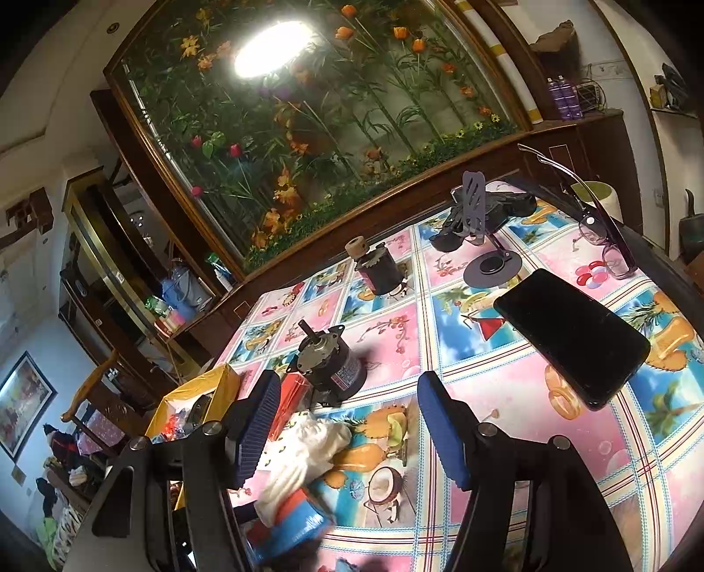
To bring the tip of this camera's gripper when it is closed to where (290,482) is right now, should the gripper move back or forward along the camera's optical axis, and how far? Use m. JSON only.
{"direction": "forward", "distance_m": 0.057}

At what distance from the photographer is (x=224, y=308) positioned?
1609 mm

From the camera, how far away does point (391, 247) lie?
571 mm

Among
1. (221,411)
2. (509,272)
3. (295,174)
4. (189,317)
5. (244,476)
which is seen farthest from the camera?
(189,317)

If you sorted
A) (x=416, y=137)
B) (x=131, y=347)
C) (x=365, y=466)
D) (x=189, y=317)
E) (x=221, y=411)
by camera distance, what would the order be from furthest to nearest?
(x=131, y=347), (x=189, y=317), (x=416, y=137), (x=221, y=411), (x=365, y=466)

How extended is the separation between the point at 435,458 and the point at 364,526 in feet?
0.251

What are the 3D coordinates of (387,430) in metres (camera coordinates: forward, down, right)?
(0.223, 0.115, 0.036)

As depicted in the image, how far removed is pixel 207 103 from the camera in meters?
1.060

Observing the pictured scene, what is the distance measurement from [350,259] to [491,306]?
17.25 inches

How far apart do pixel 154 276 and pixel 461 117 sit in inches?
102.35

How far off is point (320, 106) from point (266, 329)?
44.51 inches

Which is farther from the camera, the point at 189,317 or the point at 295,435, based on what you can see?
the point at 189,317

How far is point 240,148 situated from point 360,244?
4.142 ft

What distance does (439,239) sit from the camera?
412 mm

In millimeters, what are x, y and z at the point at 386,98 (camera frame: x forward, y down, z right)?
(1030, -1000, 192)

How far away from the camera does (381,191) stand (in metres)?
1.254

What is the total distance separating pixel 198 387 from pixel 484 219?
0.578m

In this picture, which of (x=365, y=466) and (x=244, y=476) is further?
(x=365, y=466)

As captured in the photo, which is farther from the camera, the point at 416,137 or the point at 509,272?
the point at 416,137

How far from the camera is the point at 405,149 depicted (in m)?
1.158

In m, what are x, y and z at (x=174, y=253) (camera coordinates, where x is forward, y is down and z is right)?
(1.869, -0.413, -1.430)

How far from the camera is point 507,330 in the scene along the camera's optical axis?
0.230 m

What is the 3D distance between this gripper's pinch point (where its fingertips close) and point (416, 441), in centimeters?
11.6

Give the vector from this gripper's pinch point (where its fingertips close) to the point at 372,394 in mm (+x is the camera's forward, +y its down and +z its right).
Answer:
(142, 58, 24)

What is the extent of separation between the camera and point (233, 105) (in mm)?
1069

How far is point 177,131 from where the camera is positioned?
1.162m

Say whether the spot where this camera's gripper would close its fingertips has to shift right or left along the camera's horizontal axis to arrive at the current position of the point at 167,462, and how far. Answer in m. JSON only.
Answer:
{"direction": "left", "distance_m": 0.057}
